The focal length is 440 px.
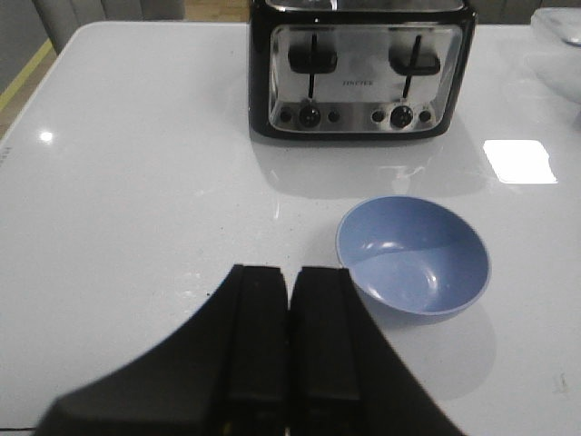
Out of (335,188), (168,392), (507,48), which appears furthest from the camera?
(507,48)

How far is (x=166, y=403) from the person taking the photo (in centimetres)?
6.4

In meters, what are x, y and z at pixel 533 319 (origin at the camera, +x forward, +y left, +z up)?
(0.413, -0.223, -0.112)

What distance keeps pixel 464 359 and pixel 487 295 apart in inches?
2.99

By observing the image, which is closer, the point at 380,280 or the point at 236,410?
the point at 236,410

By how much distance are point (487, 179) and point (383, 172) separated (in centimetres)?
12.6

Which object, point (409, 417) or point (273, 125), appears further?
point (273, 125)

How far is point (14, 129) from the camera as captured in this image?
59.3cm

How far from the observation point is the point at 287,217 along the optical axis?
495 millimetres

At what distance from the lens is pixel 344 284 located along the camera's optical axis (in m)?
0.11

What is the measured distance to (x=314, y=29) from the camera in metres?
0.48

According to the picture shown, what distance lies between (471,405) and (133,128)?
504mm

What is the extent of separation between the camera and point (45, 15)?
4.121 ft

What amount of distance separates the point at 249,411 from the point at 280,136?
51.7 centimetres

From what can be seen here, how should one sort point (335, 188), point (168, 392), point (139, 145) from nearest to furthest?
point (168, 392) → point (335, 188) → point (139, 145)

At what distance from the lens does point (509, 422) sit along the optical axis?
1.144 ft

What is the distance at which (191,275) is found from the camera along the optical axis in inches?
17.22

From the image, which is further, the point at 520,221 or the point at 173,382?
the point at 520,221

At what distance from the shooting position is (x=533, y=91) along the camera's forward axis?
696 millimetres

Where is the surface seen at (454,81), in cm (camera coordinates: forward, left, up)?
(53.2, -19.4, 13.8)

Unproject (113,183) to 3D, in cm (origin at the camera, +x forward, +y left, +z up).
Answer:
(52.8, 21.0, 1.7)

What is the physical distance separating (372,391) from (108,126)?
605mm

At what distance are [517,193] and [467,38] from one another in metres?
0.19
